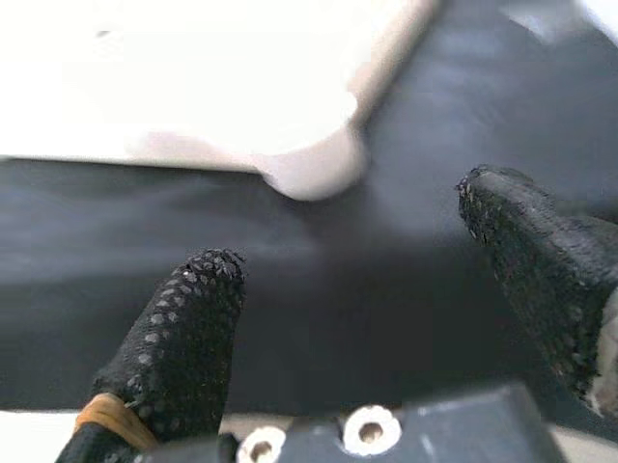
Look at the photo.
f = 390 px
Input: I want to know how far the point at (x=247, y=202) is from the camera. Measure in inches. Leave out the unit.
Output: 8.5
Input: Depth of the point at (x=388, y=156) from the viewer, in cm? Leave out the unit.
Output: 20.5
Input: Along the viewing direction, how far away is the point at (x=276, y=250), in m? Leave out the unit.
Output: 0.193
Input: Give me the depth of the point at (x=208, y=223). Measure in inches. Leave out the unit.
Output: 8.5
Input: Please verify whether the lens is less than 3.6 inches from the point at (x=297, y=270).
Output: no
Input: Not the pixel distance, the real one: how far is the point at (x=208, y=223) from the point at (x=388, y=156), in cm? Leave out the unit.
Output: 10.3
